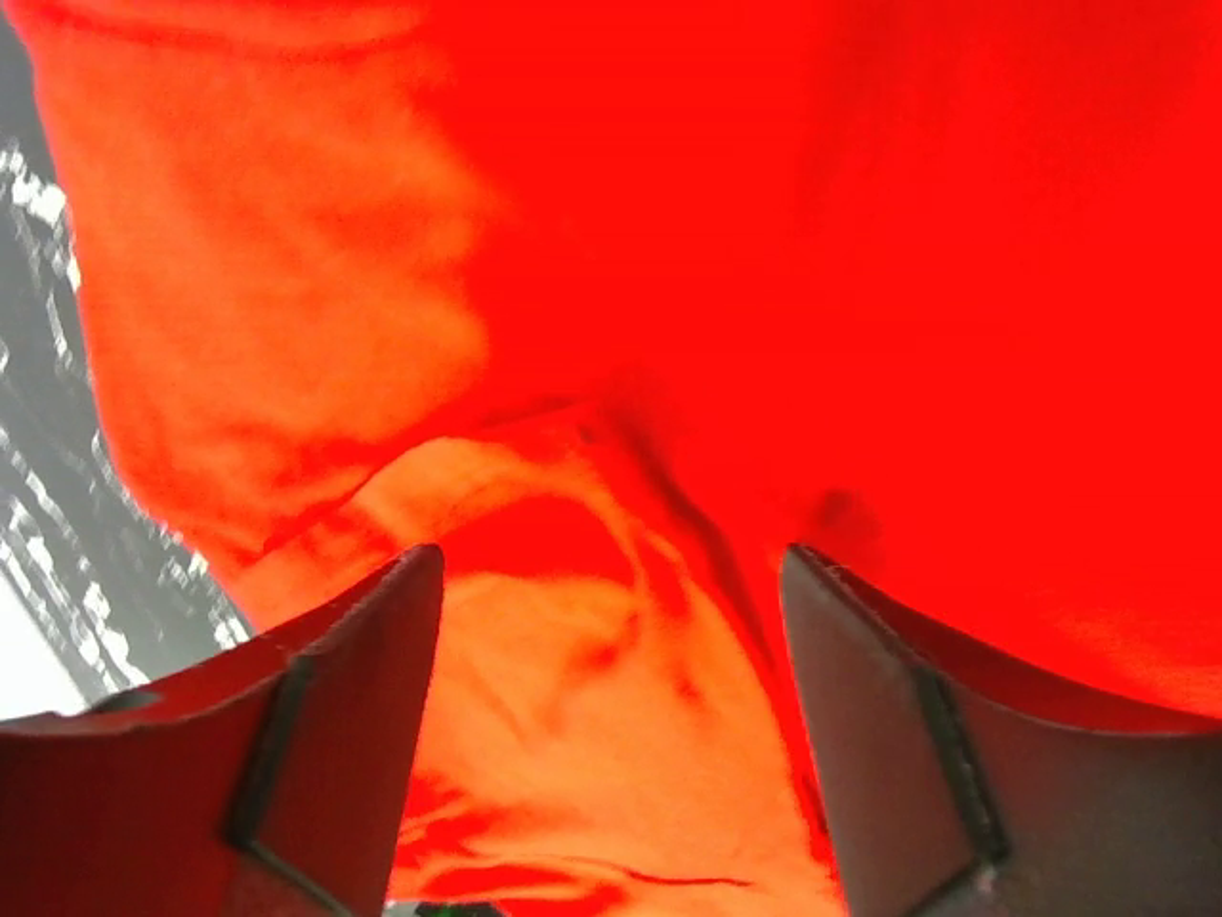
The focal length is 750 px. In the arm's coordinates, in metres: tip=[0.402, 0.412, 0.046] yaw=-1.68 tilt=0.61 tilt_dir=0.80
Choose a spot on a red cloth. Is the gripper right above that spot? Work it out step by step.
Red cloth: at (613, 300)
Spot straight below the gripper: (672, 497)
Error right in the image ≈ -0.013 m
Error up in the image ≈ 0.045 m
Image right, in the arm's axes = (cos(yaw), sin(yaw)) = (cos(-1.68), sin(-1.68)) = (-0.109, -0.994)
Image up, in the arm's axes = (-sin(yaw), cos(yaw)) = (0.994, -0.109)
Move = error right × image right + error up × image up = -0.013 × (-0.109, -0.994) + 0.045 × (0.994, -0.109) = (0.046, 0.008) m
Goal = tip + move = (0.402, 0.412) + (0.046, 0.008) = (0.448, 0.420) m
Distance to move = √(0.046² + 0.008²) = 0.047 m
Lined up (within 0.02 m)? 0.047 ≥ 0.02, so no
